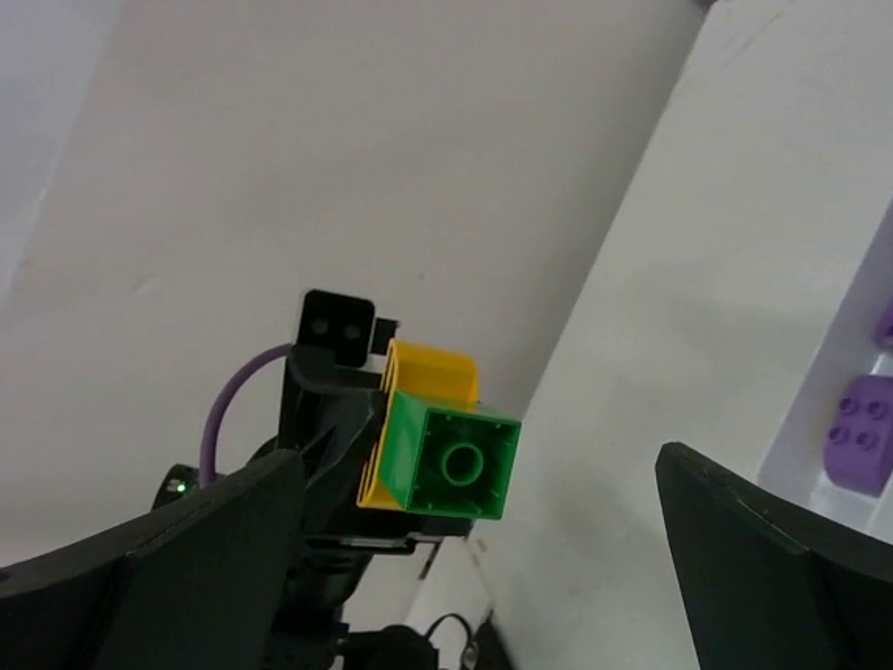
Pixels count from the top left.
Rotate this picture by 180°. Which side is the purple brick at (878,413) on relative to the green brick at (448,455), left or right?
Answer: left
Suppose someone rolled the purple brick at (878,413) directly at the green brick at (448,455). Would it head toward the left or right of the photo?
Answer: left
